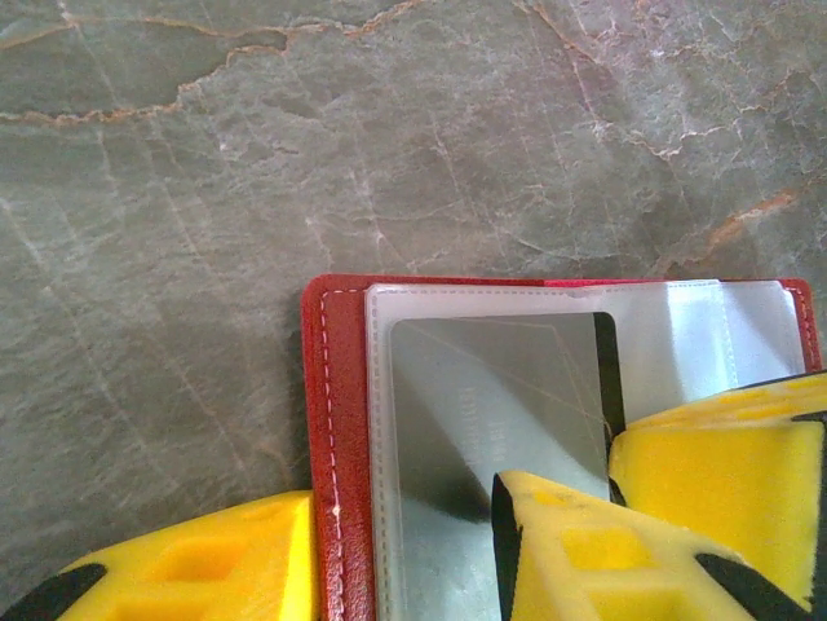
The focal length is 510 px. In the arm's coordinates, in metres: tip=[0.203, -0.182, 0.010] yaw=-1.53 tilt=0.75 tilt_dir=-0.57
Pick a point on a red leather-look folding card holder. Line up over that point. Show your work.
Red leather-look folding card holder: at (339, 426)
Where the gripper would land: (413, 499)
Error right in the image: about -0.015 m
Error up in the image: about 0.015 m
Image right, in the arm's axes = (cos(yaw), sin(yaw)) = (cos(-1.53), sin(-1.53)) = (0.041, -0.999)
Image up, in the arm's axes = (-sin(yaw), cos(yaw)) = (0.999, 0.041)
Move = error right * image right + error up * image up = -0.015 * (0.041, -0.999) + 0.015 * (0.999, 0.041) = (0.014, 0.016) m
Goal = tip + move = (0.203, -0.182) + (0.014, 0.016) = (0.217, -0.166) m
Distance to move = sqrt(0.014^2 + 0.016^2) = 0.021 m
Lined up already (within 0.02 m)? 0.021 >= 0.02, so no
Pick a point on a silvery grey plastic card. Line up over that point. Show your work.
Silvery grey plastic card: at (498, 401)
Where the gripper would land: (413, 499)
Error right in the image: about 0.016 m
Error up in the image: about 0.017 m
Image right, in the arm's axes = (cos(yaw), sin(yaw)) = (cos(-1.53), sin(-1.53)) = (0.041, -0.999)
Image up, in the arm's axes = (-sin(yaw), cos(yaw)) = (0.999, 0.041)
Move = error right * image right + error up * image up = 0.016 * (0.041, -0.999) + 0.017 * (0.999, 0.041) = (0.018, -0.015) m
Goal = tip + move = (0.203, -0.182) + (0.018, -0.015) = (0.221, -0.197) m
Distance to move = sqrt(0.018^2 + (-0.015)^2) = 0.023 m
Lined up already (within 0.02 m)? 0.023 >= 0.02, so no
